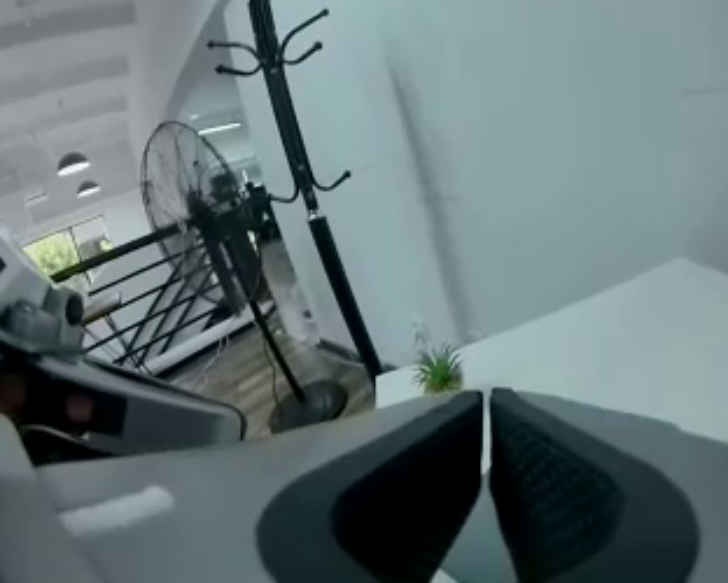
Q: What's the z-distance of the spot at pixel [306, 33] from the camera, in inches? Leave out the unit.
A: 46.6
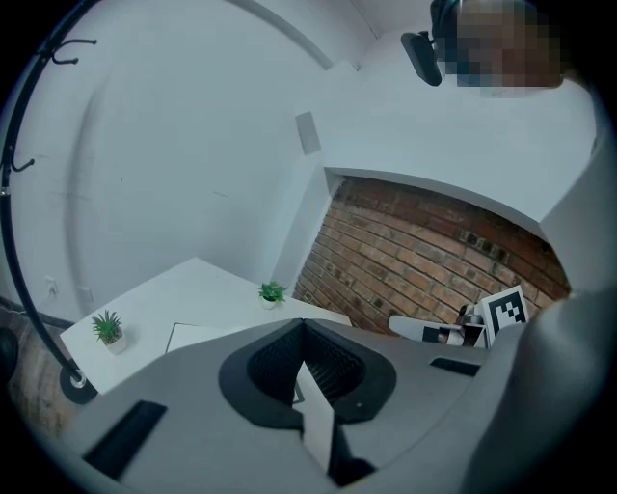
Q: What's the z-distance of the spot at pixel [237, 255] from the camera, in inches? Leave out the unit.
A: 31.9
